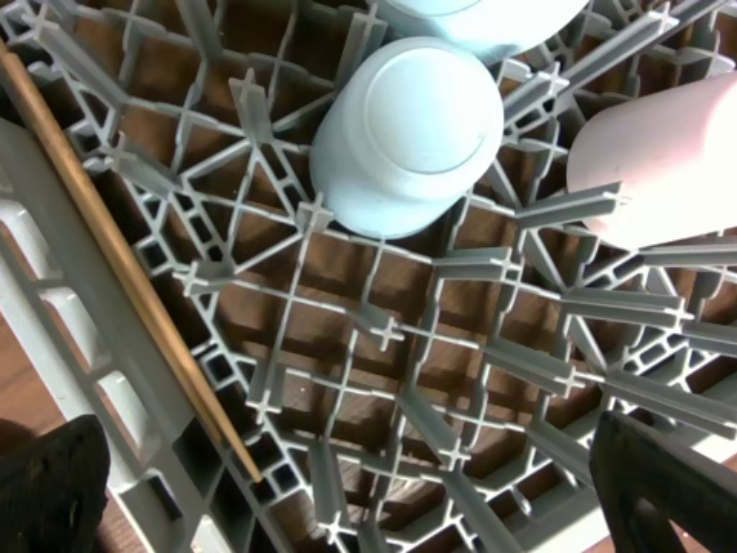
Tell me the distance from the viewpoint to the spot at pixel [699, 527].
2.9 inches
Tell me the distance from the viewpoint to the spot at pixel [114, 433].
6.7 inches
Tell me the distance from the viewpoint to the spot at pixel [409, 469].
10.9 inches
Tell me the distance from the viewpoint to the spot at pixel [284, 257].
10.6 inches
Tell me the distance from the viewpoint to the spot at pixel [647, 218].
9.3 inches
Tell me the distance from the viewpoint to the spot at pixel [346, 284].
10.9 inches
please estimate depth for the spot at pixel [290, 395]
10.8 inches
